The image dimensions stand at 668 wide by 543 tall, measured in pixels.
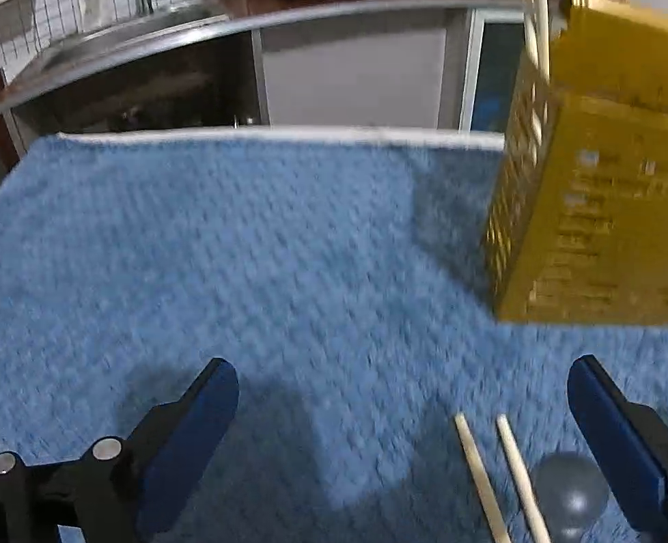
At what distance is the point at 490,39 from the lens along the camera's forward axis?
3.276 feet

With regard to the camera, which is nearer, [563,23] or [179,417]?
[179,417]

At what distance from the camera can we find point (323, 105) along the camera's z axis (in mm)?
1009

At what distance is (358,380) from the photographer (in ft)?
0.637

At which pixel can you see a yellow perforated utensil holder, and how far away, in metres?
(633,195), 0.141 metres

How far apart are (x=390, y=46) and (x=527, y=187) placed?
3.186 feet

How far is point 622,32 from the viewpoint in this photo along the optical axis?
0.150m

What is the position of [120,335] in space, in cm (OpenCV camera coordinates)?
(-12.3, 3.7, 21.8)

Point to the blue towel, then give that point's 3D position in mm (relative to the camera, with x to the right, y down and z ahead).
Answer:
(196, 256), at (-88, -9, 259)

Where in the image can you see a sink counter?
(128, 37)

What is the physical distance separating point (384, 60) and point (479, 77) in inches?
12.03

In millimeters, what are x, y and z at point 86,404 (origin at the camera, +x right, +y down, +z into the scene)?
(-133, 70, 188)

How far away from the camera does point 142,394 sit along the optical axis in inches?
7.58

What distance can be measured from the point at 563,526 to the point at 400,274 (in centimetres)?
15.9

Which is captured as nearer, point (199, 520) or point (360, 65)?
point (199, 520)

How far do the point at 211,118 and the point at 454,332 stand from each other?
1.107 m

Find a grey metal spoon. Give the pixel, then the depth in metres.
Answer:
(572, 502), 0.139 metres

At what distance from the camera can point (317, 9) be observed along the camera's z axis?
2.533 ft

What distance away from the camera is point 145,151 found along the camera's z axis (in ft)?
1.177

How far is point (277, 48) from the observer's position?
84.6cm

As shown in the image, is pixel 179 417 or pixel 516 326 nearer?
pixel 179 417
